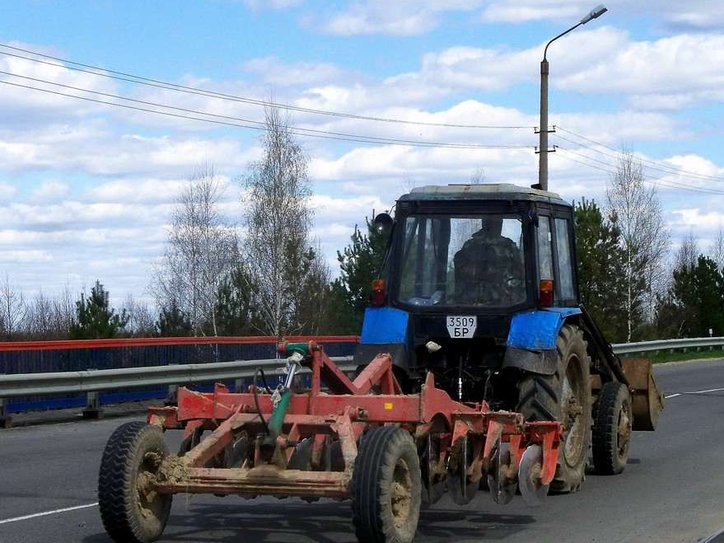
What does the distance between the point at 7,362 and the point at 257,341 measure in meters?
6.56

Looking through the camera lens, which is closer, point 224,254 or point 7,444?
point 7,444

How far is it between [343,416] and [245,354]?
48.3 feet

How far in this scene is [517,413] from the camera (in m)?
8.63

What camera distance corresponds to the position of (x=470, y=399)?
10.1m

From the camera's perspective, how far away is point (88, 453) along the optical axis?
13412 millimetres

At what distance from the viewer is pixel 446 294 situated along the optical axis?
33.4 ft

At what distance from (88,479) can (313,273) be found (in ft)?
126

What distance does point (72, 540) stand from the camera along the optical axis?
805 cm

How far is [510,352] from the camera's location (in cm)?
945

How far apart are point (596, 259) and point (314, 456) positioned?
159ft

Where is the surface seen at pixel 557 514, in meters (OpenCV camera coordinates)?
(1.49, 1.86, 9.36)

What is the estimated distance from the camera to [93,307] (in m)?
38.1

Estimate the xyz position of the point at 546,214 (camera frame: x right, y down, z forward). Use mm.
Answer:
(1576, -486, 10489)

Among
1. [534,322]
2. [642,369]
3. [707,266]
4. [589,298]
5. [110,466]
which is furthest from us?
[707,266]

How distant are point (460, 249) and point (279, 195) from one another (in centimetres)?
3838

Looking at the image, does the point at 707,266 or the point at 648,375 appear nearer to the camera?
the point at 648,375

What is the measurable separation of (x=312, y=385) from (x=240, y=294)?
3902cm

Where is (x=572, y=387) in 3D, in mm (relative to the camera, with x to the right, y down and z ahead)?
(1810, 997, 10517)

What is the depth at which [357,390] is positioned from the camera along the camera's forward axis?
27.2 feet

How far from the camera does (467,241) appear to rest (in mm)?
10260

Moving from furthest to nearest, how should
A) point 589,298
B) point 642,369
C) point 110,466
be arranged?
point 589,298 > point 642,369 > point 110,466
